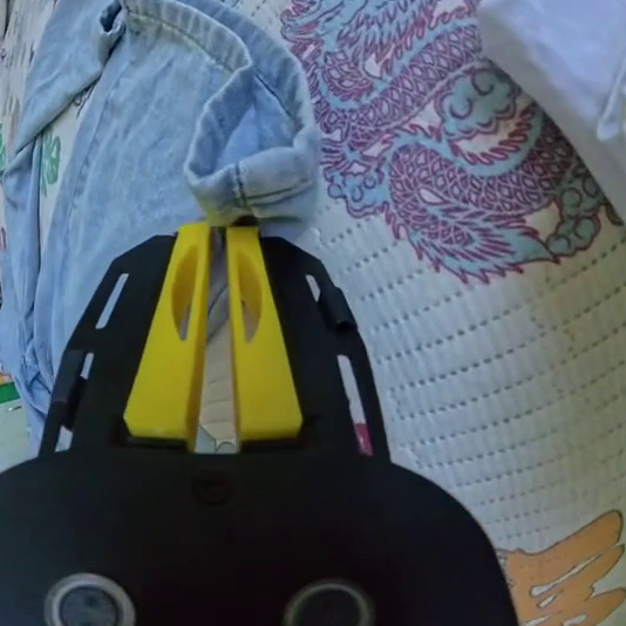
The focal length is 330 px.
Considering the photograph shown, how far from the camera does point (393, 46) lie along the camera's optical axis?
102 millimetres

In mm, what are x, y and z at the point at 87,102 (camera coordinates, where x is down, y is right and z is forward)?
(-193, -204, 212)

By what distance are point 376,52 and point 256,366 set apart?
0.409 ft

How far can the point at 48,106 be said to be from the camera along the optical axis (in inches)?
9.23

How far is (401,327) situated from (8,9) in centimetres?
133.4

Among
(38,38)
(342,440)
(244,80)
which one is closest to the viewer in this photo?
(342,440)

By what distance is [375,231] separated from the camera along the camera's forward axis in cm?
13.0

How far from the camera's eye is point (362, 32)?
105 millimetres

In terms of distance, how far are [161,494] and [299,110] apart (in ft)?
0.452

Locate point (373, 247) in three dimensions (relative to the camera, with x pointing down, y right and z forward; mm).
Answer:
(-25, 25, 133)

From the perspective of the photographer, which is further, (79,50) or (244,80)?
(79,50)

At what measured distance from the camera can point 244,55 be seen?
12.1 centimetres

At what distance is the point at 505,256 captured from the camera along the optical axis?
11.0 cm

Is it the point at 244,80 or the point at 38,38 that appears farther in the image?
the point at 38,38

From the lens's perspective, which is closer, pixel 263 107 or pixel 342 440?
pixel 342 440

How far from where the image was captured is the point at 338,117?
123 mm

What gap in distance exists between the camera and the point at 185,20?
12.5cm

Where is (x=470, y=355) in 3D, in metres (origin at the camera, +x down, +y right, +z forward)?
(0.018, 0.061, 0.125)

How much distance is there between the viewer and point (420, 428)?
5.61 inches

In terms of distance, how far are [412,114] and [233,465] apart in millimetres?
124

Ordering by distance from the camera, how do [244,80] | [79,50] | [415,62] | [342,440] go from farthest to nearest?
[79,50], [244,80], [415,62], [342,440]

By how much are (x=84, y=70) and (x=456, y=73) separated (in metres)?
0.311

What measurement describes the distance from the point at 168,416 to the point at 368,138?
11.8 cm
